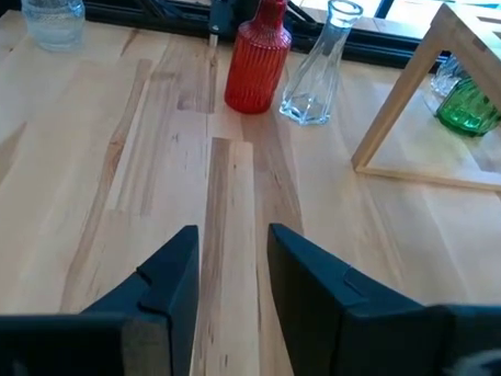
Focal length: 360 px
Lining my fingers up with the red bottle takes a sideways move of 53mm right.
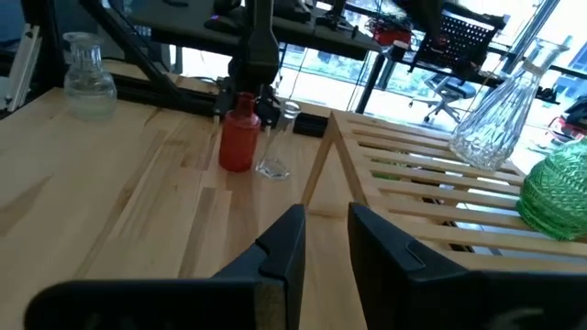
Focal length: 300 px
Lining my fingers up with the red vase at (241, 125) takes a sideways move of 101mm left.
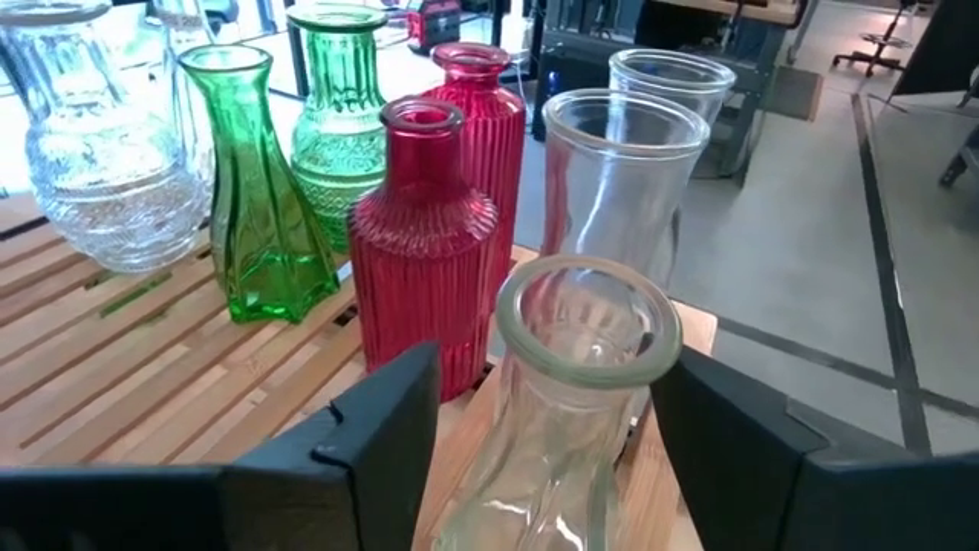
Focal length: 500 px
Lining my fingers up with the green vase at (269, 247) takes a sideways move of 124mm left.
